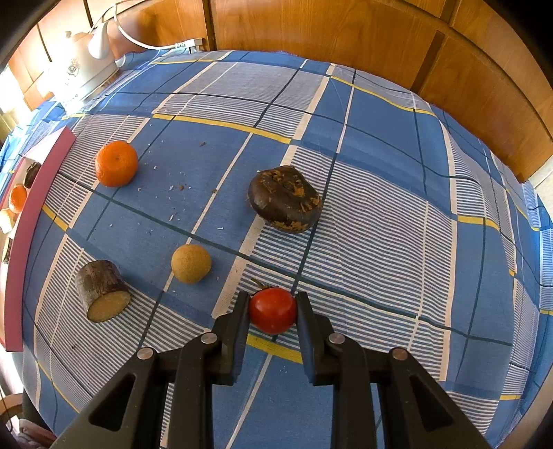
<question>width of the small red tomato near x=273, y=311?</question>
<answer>2.5 centimetres</answer>
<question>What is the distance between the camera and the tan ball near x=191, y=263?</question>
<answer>11.3 centimetres</answer>
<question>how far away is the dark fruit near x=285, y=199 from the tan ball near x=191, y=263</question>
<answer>6.4 centimetres</answer>
